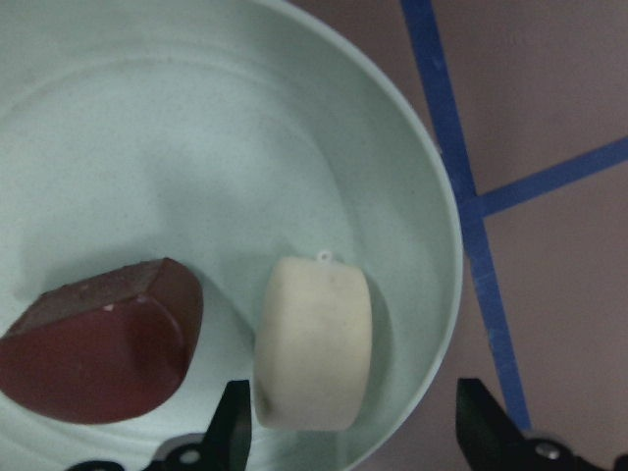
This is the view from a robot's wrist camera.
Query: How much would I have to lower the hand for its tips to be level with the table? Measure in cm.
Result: 2.6 centimeters
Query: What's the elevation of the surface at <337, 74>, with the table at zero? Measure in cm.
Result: 2.0 centimeters
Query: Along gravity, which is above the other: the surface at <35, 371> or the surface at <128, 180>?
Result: The surface at <35, 371>
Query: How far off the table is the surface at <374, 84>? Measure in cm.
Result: 2.4 centimeters
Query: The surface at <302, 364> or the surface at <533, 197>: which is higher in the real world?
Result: The surface at <302, 364>
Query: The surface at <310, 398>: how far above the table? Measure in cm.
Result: 3.1 centimeters
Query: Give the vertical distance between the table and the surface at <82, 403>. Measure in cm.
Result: 3.8 centimeters
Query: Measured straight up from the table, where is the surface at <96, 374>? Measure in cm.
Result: 3.8 centimeters
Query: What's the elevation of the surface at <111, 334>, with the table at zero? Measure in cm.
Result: 3.7 centimeters
